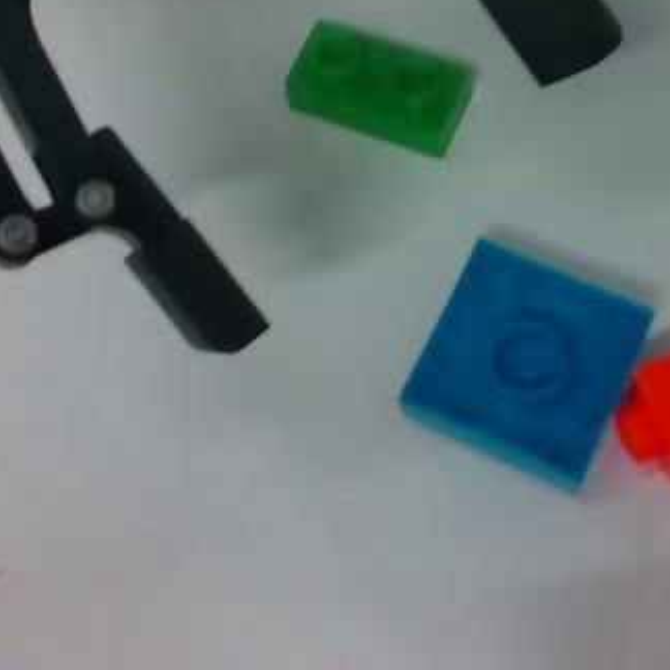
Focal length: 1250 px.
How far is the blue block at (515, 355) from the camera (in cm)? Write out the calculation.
Real size ≈ 3.1 cm
Endpoints: (438, 321), (619, 403)
Size in pixels = √((619 - 438)² + (403 - 321)²) = 199 px
Depth = focal length · real size / size in pixels = 1250 · 3.1 / 199 = 19.5 cm
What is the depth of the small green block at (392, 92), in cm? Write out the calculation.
Real size ≈ 3.2 cm
Endpoints: (297, 60), (461, 115)
Size in pixels = √((461 - 297)² + (115 - 60)²) = 173 px
Depth = focal length · real size / size in pixels = 1250 · 3.2 / 173 = 23.1 cm
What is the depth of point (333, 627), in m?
0.194
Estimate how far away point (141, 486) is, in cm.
20.5
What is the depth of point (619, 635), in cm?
19.1
